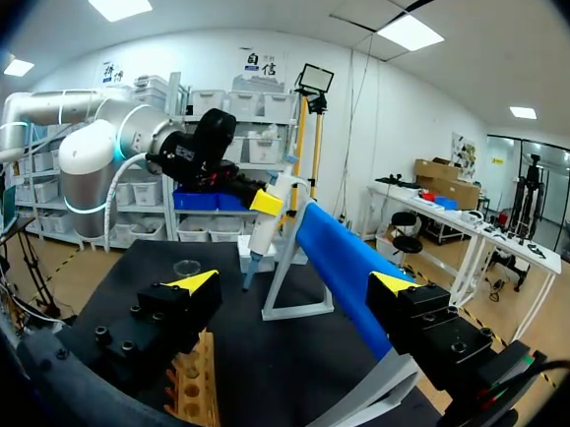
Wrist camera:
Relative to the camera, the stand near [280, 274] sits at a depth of 15.2 in.
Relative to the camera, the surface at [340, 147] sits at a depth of 96.7 in.
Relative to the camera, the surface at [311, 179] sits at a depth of 79.9 in.
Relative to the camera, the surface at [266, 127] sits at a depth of 78.6 in.
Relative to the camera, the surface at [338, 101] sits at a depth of 89.3 in.
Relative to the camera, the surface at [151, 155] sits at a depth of 9.0 in.
